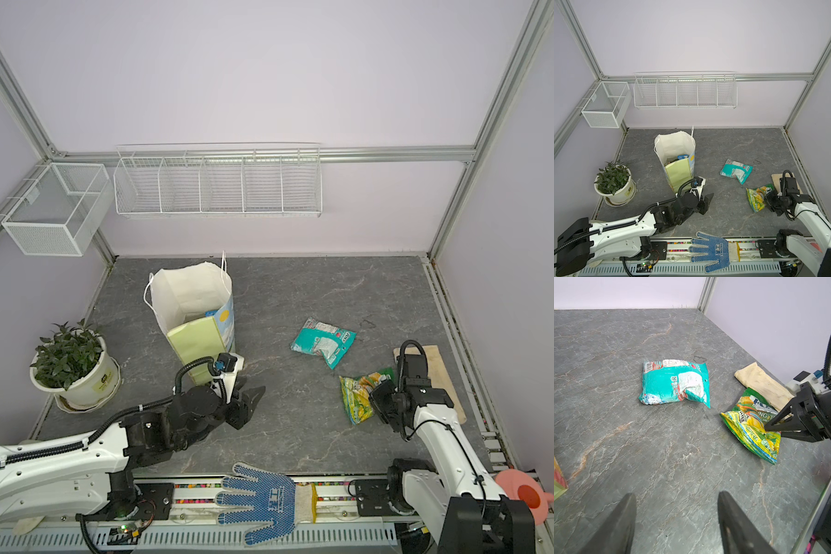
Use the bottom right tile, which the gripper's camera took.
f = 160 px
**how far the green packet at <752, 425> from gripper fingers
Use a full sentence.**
From the end effector fingertips to the green packet at <752, 425> it is 11.1 inches.

